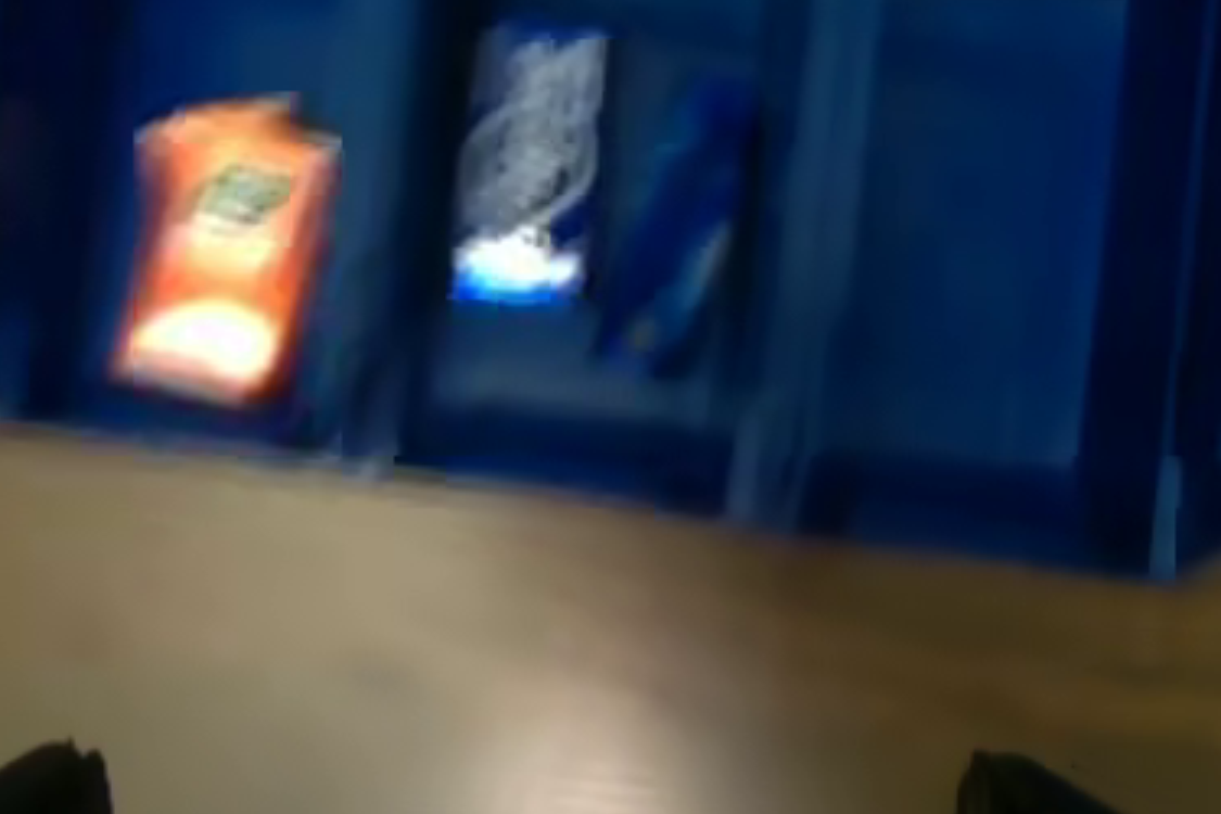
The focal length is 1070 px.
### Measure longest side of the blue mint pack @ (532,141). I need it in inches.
2.9 inches

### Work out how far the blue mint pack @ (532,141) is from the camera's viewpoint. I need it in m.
0.279 metres

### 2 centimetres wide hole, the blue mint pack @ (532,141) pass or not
No

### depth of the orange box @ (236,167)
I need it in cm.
25.9 centimetres

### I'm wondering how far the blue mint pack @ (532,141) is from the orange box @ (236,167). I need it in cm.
7.5 centimetres

